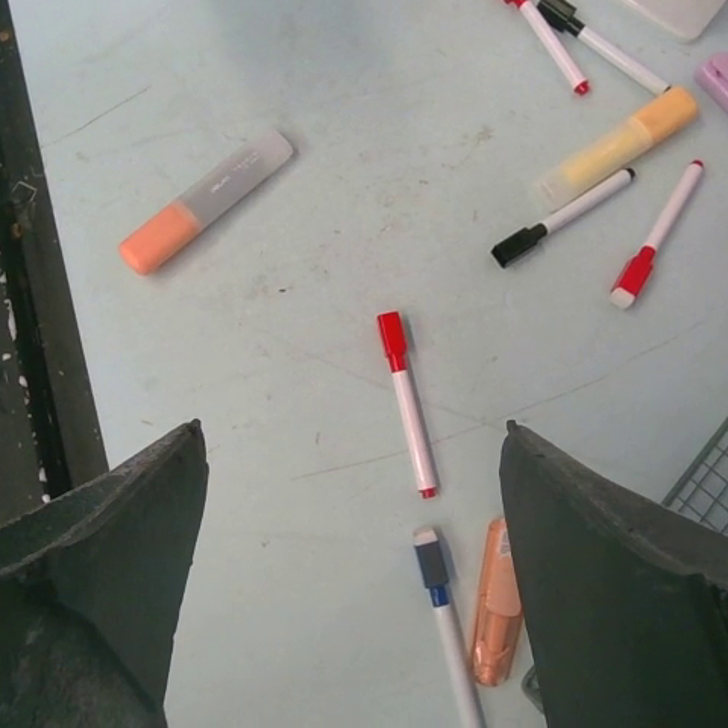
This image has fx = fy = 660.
**Question:** Suppose the gripper grabbed at its current spot and missed the yellow highlighter at x=663, y=117; from the camera's view, was the yellow highlighter at x=663, y=117 to the right or left of the miss?
A. right
B. left
**Answer:** A

**Question:** If this image were shown on a transparent display and viewed from its front, is the orange highlighter at x=247, y=167 to the right or left of the yellow highlighter at x=663, y=117?
A. right
B. left
**Answer:** B

**Question:** To tow the orange highlighter at x=247, y=167 toward the nearer side edge of the picture, do you pull it left?
A. no
B. yes
**Answer:** B

